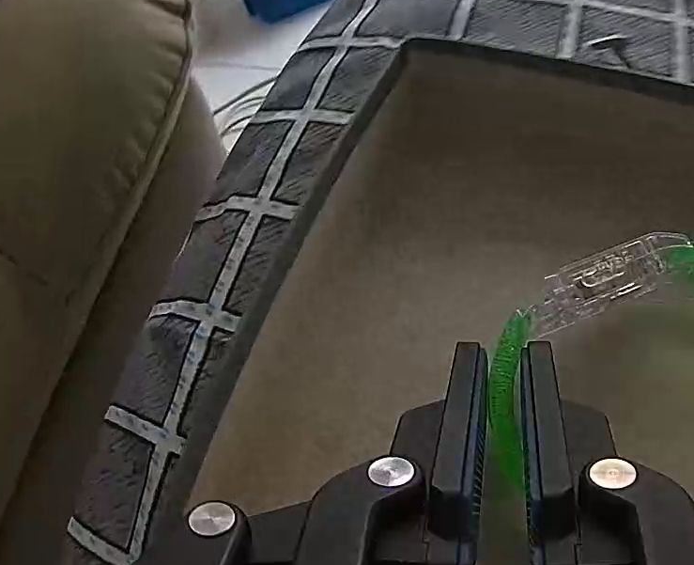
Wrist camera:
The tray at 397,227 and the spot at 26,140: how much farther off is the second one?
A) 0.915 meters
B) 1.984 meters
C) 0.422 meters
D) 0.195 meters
D) 0.195 meters
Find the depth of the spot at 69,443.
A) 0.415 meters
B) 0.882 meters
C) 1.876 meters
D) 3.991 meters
A) 0.415 meters
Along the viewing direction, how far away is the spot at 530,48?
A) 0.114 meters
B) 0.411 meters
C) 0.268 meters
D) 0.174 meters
D) 0.174 meters
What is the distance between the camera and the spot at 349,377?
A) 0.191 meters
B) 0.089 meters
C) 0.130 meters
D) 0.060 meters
C) 0.130 meters
